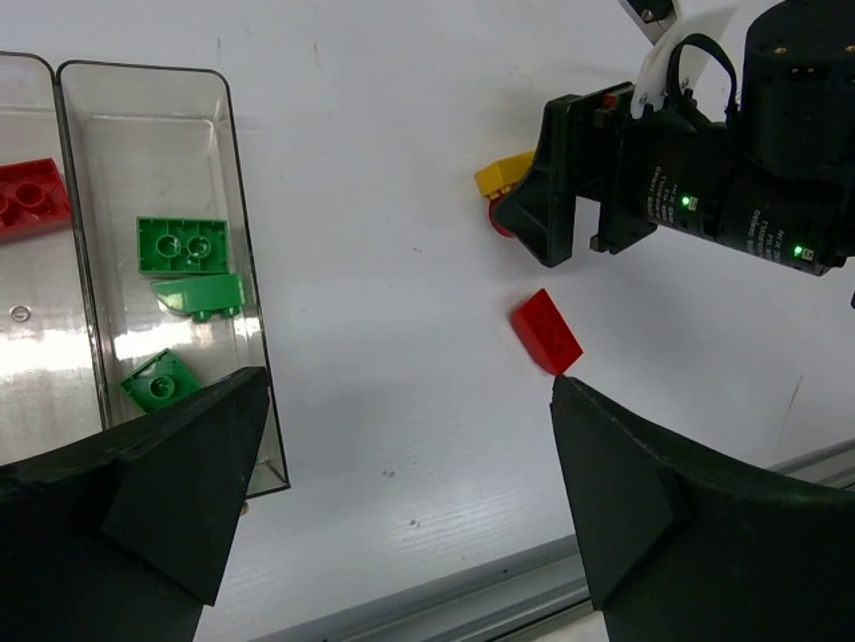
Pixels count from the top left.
If someone crossed the red lego located at x=539, y=324 over to the gripper's opposite side, would it move left or right as seen by the camera?
Answer:
left
If this image were spun half a turn, would the gripper appear right of the red lego located at x=539, y=324?
Answer:
yes
If the picture stays fixed, which way must the frame move to put the green lego located at x=177, y=246 in the centre, right or left?
Answer:
left
